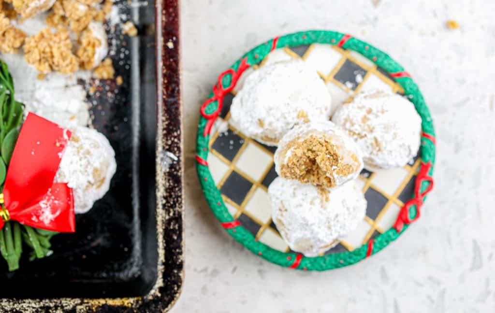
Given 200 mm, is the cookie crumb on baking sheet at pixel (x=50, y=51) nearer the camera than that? no
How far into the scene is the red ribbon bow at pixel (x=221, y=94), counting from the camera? 358 mm
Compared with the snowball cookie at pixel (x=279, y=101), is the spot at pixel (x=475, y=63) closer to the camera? no
